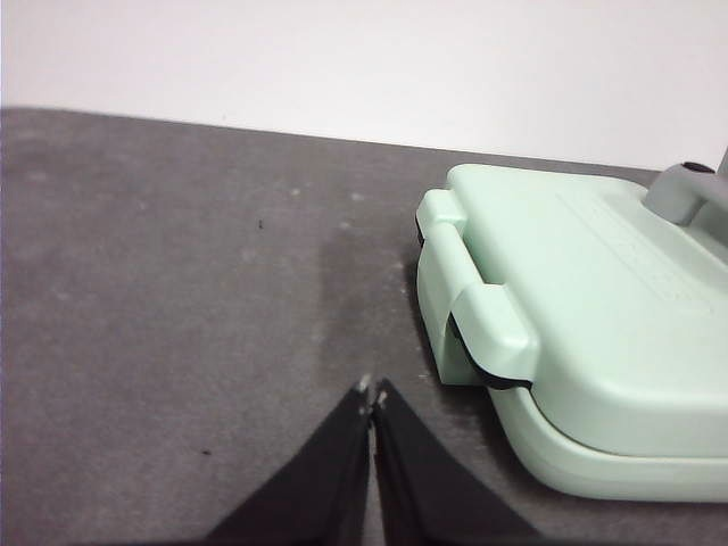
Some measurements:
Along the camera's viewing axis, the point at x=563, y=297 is 0.25m out.
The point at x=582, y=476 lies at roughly 0.22m from the camera.
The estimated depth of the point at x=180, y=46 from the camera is 0.62m.
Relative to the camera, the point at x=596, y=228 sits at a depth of 0.32m.
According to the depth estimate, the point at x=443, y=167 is 0.66m from the camera.
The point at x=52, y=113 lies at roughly 0.62m from the camera.
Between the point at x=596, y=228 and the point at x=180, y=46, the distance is 0.53m.
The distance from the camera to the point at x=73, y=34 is 0.60m.
